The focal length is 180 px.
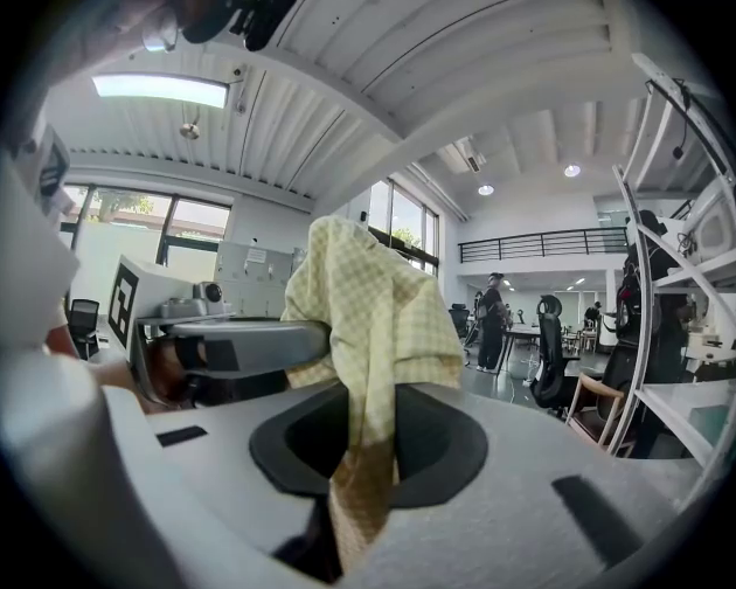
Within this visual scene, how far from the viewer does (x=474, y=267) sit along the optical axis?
245.28 inches

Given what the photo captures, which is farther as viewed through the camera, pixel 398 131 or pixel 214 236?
pixel 214 236

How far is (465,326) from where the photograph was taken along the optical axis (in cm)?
379.2

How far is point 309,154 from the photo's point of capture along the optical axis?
1664 mm

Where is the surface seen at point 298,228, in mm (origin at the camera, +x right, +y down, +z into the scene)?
(-1155, -1089, 2701)

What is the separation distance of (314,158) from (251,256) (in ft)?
4.61

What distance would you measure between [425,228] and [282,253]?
502.1 centimetres

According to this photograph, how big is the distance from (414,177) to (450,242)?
287.1cm

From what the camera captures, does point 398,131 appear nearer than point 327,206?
Yes

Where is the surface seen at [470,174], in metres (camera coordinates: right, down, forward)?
(3.441, -4.027, 4.703)

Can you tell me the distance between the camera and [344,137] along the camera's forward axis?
1414 millimetres

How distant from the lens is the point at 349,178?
1831 mm

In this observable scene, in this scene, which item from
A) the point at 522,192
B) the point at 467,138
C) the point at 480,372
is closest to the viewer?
the point at 480,372

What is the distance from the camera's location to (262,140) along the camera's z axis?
1364mm

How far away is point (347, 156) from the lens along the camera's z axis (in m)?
1.69

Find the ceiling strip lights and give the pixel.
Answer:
(158, 87)

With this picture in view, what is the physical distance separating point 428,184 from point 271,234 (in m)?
4.91

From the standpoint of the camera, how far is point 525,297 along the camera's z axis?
17.489ft
